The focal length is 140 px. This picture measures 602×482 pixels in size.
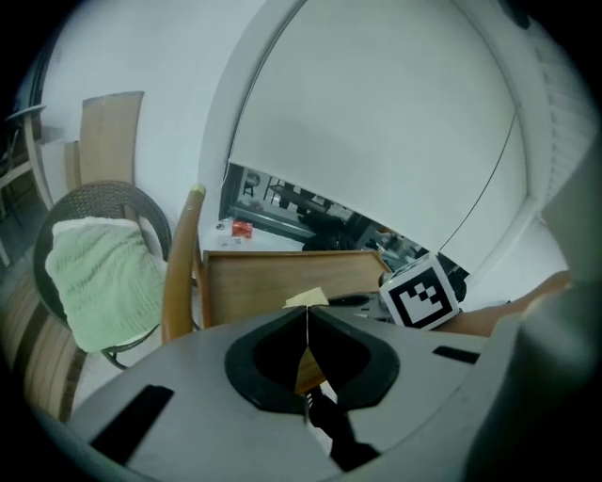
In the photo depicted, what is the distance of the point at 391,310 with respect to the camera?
120mm

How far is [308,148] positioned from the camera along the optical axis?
1.821 ft

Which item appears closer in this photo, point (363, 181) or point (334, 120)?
point (334, 120)

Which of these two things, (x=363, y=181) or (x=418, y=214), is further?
(x=418, y=214)

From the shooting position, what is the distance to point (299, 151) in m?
0.56

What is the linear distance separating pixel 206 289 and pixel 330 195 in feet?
2.10

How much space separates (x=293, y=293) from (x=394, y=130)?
0.79m

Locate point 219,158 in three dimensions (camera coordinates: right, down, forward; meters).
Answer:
(-0.347, -0.330, 0.496)

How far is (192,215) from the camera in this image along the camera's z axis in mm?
164

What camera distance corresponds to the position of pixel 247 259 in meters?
0.32

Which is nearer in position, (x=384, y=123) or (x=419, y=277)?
(x=419, y=277)

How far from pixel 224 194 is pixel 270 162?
0.31 metres

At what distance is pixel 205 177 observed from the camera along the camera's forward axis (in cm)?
45.5

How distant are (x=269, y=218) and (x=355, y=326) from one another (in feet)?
3.02

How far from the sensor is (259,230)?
0.86 m

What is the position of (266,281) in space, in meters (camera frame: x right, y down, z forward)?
(-0.080, 0.094, 0.299)

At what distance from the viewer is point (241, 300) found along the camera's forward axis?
0.24 m

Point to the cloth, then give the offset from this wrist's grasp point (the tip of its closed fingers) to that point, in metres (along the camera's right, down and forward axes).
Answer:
(308, 298), offset (0.001, 0.043, 0.106)
